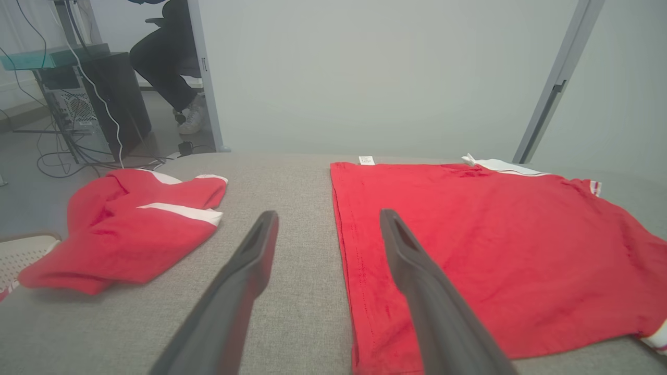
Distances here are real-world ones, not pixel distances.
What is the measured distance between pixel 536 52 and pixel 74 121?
173.1cm

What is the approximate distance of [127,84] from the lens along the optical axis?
1290 millimetres

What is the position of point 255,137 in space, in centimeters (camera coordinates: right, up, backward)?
(-25.4, 19.9, -82.1)

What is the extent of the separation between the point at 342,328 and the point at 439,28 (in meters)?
0.74

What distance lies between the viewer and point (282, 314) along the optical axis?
0.22m

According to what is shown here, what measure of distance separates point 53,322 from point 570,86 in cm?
113.2

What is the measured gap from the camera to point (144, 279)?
235 mm

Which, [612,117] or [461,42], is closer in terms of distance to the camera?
[461,42]

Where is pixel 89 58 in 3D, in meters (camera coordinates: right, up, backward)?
(-1.023, 0.592, -1.003)

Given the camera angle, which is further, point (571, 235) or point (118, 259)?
point (571, 235)

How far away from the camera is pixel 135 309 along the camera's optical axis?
220 millimetres

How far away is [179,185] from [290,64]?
506 mm

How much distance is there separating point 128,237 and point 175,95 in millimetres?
1580

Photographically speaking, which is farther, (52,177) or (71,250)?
(52,177)

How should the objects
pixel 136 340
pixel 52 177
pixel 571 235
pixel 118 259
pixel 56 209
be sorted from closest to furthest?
1. pixel 136 340
2. pixel 118 259
3. pixel 571 235
4. pixel 56 209
5. pixel 52 177

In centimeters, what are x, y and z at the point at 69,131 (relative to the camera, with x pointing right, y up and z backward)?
(-118.6, 30.5, -107.8)

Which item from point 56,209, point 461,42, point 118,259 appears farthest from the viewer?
point 56,209

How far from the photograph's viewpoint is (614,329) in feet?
0.70

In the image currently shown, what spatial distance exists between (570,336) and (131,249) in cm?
40.2

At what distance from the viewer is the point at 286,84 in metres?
0.73

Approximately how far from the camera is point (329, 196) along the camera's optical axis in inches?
14.52

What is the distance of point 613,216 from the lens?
0.34 metres

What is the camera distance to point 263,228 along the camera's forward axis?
0.09 m
